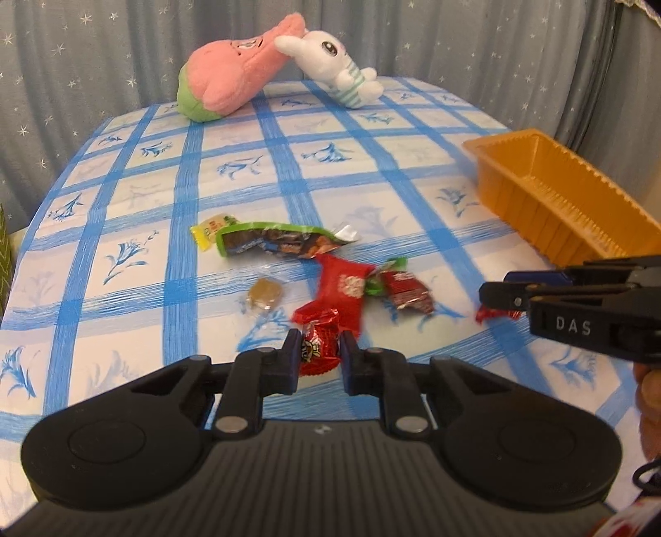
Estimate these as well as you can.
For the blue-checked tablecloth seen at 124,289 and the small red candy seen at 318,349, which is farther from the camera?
The blue-checked tablecloth

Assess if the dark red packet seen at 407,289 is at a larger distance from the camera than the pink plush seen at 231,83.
No

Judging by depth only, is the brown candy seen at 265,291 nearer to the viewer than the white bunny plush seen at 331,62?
Yes

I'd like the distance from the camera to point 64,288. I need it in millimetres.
~221mm

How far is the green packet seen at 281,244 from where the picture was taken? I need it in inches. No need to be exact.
~9in

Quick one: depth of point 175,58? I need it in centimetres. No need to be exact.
~54cm

